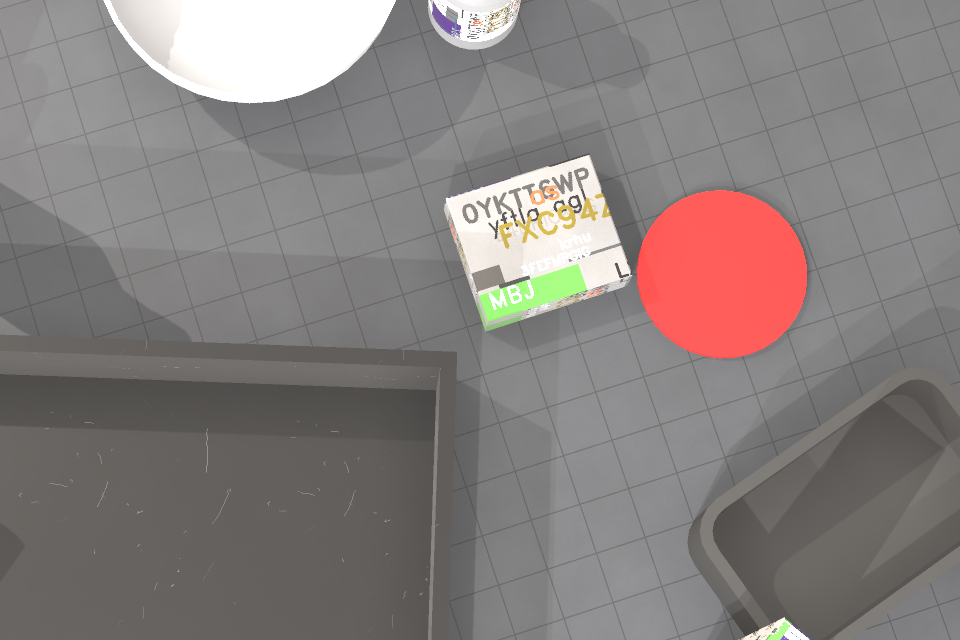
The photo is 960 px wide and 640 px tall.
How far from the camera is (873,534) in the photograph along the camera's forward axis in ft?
4.580

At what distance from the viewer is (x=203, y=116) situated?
1.429 m

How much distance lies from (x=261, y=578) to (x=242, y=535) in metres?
0.026

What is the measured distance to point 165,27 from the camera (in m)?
1.421

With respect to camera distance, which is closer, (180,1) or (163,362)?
(163,362)

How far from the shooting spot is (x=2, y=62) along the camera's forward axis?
142.9 centimetres

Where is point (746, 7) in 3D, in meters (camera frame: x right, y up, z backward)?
(0.155, 0.182, -1.457)

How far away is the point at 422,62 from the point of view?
1.441 metres

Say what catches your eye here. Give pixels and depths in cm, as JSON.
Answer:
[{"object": "box", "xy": [537, 242], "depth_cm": 139.3}]

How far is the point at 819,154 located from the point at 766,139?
3.2 centimetres

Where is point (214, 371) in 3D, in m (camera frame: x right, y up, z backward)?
(-0.144, -0.028, -1.363)

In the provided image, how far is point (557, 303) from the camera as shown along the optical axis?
1400mm

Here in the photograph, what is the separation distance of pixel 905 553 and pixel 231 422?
0.382 metres

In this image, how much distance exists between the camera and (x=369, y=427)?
1.395m

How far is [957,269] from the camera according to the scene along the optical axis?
143.2 centimetres

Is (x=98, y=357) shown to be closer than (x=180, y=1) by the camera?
Yes

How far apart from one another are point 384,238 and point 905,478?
12.70 inches
